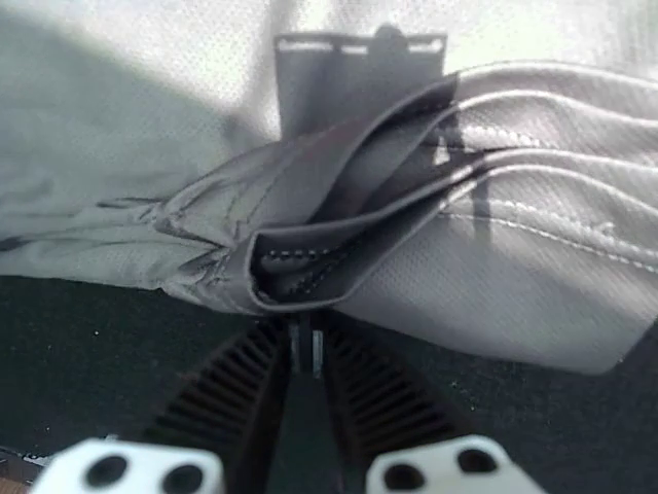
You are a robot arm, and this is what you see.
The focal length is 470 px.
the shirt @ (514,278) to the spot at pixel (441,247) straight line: 0.022m
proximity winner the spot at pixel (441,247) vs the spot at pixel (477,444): the spot at pixel (477,444)
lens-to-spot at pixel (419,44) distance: 0.115m
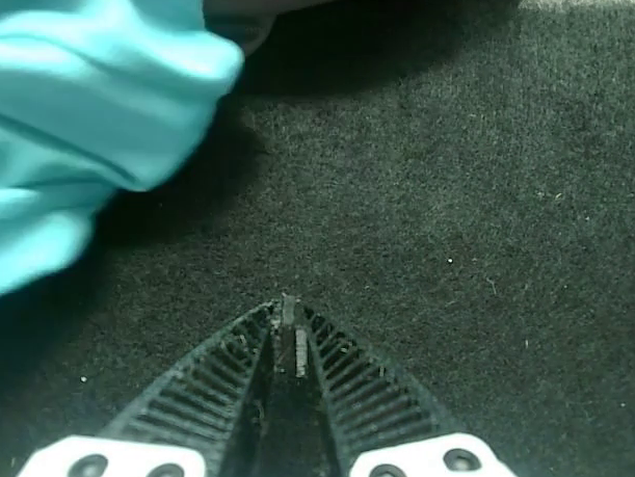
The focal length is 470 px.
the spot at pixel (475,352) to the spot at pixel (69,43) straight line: 0.138m
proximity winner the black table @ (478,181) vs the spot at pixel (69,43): the spot at pixel (69,43)
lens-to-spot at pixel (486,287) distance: 0.151m
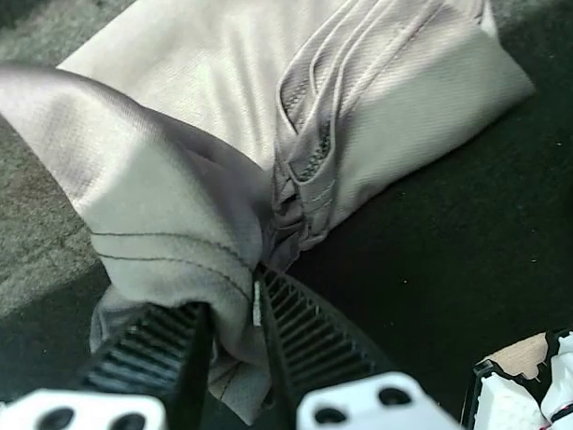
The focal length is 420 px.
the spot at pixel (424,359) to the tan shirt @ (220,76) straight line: 0.196m
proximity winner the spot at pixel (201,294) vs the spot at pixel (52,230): the spot at pixel (201,294)
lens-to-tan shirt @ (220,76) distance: 0.206m
